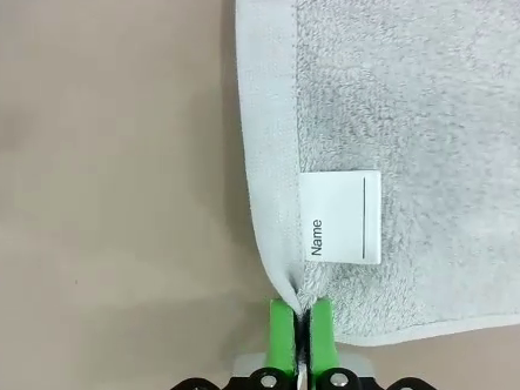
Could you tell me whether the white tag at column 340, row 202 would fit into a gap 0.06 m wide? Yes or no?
Yes.

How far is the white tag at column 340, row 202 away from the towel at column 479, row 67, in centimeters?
6.9 cm.

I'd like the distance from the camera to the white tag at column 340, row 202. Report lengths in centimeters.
14.4 cm.

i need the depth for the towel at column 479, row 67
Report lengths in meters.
0.133 m.

